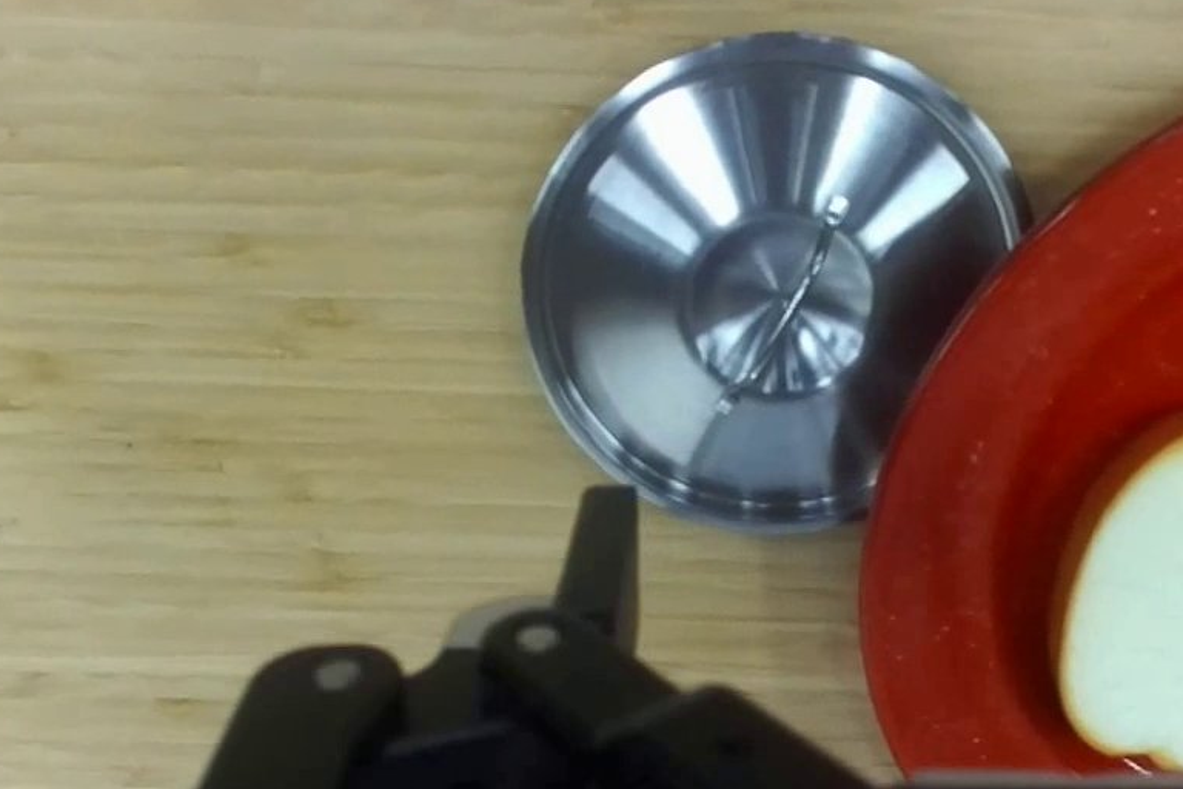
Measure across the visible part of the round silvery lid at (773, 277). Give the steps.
Actual size: about 10.0 cm
Opposite edges: (557, 158), (925, 362)
Size in the image = sqrt((925 - 557)^2 + (362 - 158)^2) = 421 px
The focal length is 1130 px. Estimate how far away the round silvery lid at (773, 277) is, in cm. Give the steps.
Distance = focal length * actual size / size in the image = 1130 * 10.0 / 421 = 26.8 cm
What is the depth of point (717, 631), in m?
0.312
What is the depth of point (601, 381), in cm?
27.6
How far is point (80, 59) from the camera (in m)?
0.247
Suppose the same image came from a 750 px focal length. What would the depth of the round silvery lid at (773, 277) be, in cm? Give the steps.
Distance = focal length * actual size / size in the image = 750 * 10.0 / 421 = 17.8 cm
